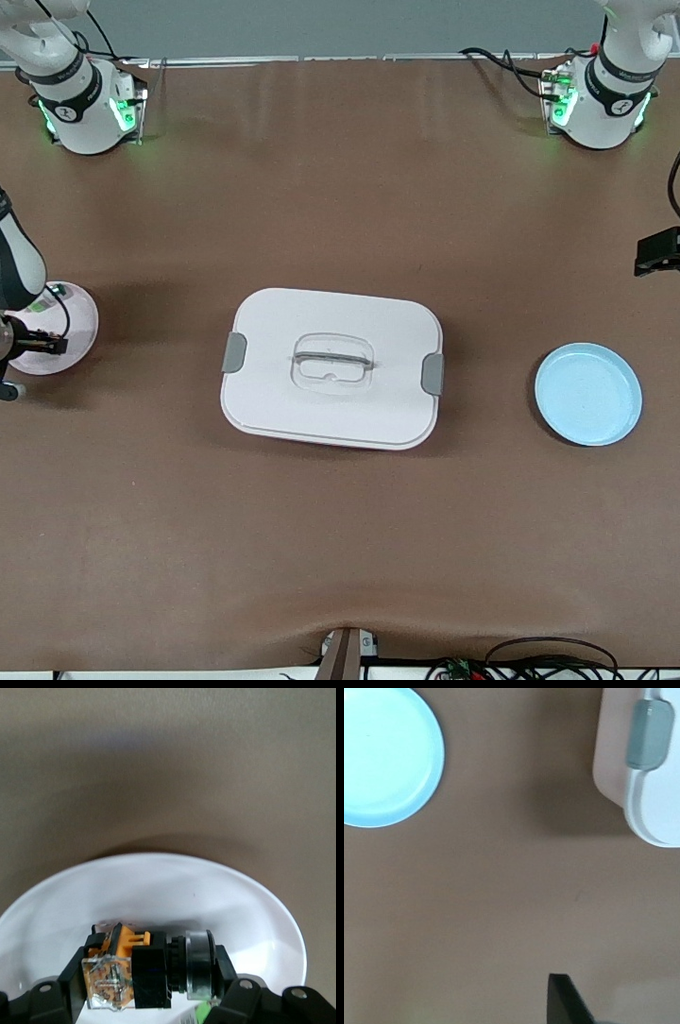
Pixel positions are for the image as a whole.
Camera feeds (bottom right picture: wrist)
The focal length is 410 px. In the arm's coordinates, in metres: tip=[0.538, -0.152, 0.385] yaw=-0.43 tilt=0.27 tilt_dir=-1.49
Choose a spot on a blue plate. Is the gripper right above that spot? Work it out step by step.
Blue plate: pixel (366, 749)
Going straight down, the gripper lands at: (404, 798)
Offset right in the picture: about -0.042 m
Offset up in the picture: about 0.064 m
Picture right, in the arm's axes = (cos(yaw), sin(yaw)) = (cos(-0.43), sin(-0.43)) = (0.909, -0.417)
Picture up, in the arm's axes = (-sin(yaw), cos(yaw)) = (0.417, 0.909)
Move = offset right * picture right + offset up * picture up = -0.042 * (0.909, -0.417) + 0.064 * (0.417, 0.909) = (-0.011, 0.076) m
Target = tip + move = (0.538, -0.152) + (-0.011, 0.076) = (0.527, -0.076) m
Distance to move = sqrt((-0.011)^2 + 0.076^2) = 0.077 m
Lined up (within 0.02 m)? 0.077 >= 0.02, so no
